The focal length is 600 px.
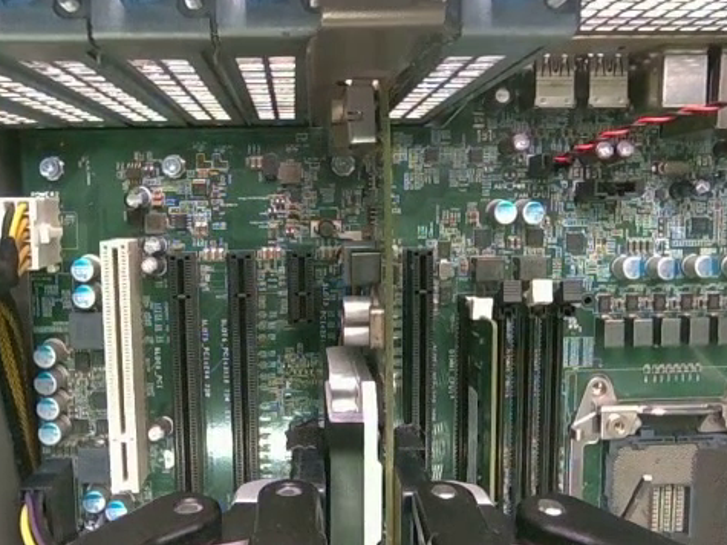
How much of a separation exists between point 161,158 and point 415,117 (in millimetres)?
88

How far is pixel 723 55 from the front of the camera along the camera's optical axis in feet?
0.624

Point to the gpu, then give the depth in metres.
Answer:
(352, 403), 0.139 metres

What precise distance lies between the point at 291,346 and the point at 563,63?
0.132 meters

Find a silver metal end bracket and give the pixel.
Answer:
(358,114)

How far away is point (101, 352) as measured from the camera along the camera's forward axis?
0.207 meters

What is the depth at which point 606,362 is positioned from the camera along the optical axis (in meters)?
0.228

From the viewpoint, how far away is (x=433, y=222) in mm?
216

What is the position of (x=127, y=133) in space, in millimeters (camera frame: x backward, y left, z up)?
(-201, 82, 48)

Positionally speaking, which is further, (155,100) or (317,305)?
(317,305)

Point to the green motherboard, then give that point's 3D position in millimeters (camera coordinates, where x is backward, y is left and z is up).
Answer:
(594, 268), at (-223, -83, 1)

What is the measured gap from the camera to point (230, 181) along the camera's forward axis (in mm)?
207

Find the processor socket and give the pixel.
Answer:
(663,460)

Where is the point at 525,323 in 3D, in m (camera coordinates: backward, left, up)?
(-0.220, -0.057, -0.018)

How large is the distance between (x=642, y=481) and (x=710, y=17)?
0.438 ft

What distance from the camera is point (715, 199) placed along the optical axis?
8.90 inches

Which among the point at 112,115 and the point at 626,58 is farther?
the point at 626,58

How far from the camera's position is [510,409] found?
0.734 feet

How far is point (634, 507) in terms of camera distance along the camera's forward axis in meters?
0.230

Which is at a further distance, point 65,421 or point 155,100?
point 65,421

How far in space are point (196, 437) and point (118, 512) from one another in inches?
1.47
